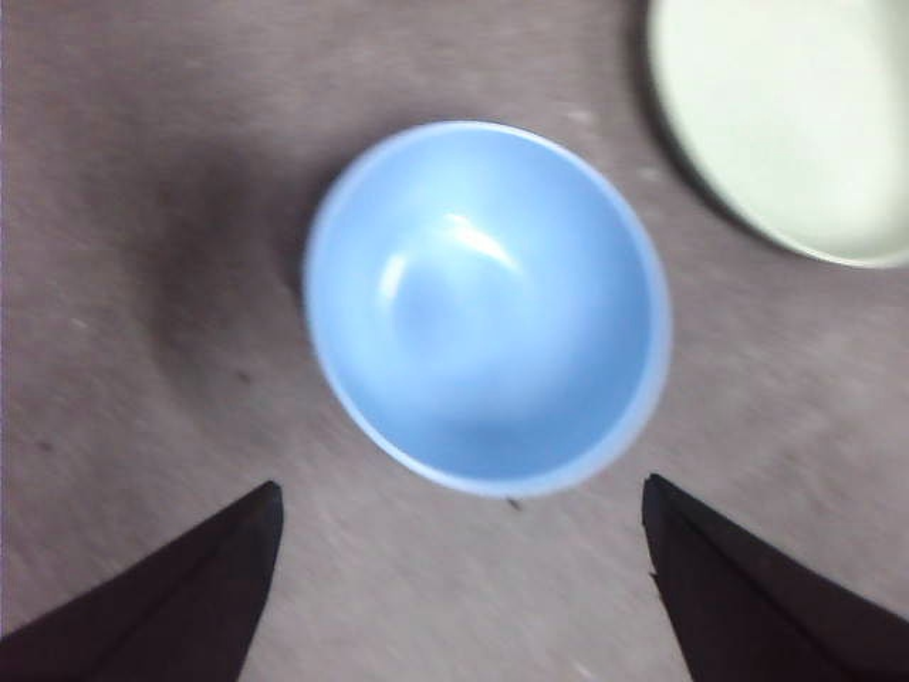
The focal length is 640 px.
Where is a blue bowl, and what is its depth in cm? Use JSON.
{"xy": [485, 304], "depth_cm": 28.5}
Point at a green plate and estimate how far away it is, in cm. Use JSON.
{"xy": [797, 115], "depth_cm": 35.4}
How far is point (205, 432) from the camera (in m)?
0.255
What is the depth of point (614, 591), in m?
0.285
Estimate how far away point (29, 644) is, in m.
0.072
